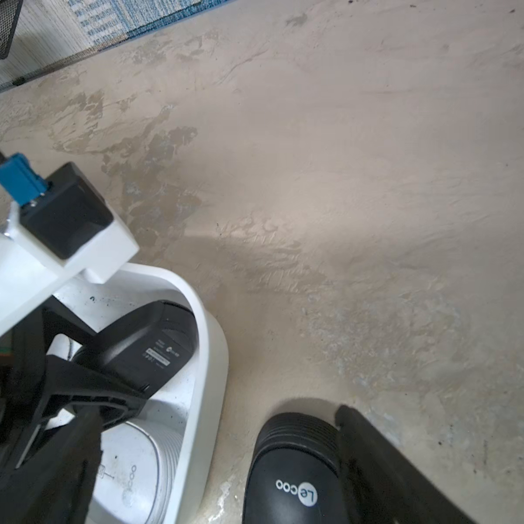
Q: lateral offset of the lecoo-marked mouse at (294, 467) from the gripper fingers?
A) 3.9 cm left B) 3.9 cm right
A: B) 3.9 cm right
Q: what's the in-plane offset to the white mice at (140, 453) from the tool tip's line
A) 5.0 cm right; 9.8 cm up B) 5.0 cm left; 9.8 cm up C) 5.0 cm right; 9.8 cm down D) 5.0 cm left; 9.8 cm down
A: D) 5.0 cm left; 9.8 cm down
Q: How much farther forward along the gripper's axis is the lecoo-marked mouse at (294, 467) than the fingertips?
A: 3.0 cm.
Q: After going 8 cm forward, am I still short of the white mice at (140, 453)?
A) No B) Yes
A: A) No
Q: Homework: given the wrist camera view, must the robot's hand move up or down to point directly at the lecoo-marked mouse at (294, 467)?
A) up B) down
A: B) down
